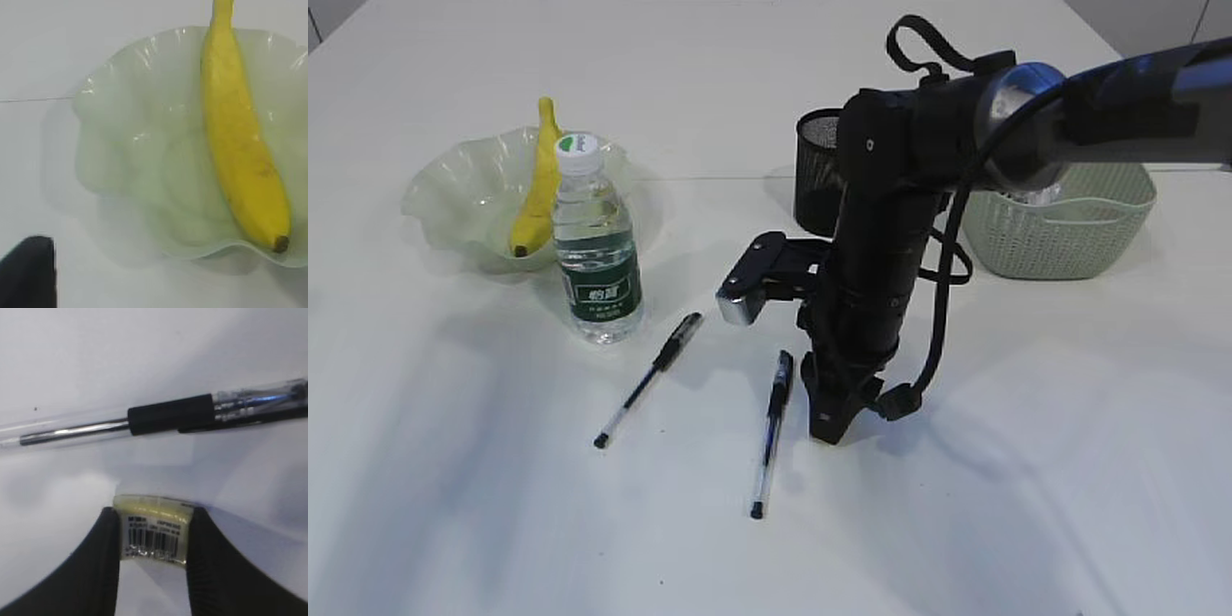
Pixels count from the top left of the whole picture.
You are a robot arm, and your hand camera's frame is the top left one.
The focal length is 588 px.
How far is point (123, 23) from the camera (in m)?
0.565
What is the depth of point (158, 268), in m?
0.385
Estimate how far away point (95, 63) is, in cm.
52.2
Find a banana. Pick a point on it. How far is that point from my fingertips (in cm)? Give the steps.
Where the fingertips would meet: at (192, 276), depth ≈ 12.0 cm
Banana: at (239, 136), depth ≈ 42.3 cm
Forward = object depth - fingertip depth = 42.3 - 12.0 = 30.3 cm
Right of the fingertips ≈ 3.9 cm
Down from the fingertips ≈ -2.1 cm
Distance = √(forward² + right² + down²) = √(30.3² + 3.9² + (-2.1)²) = 30.6 cm
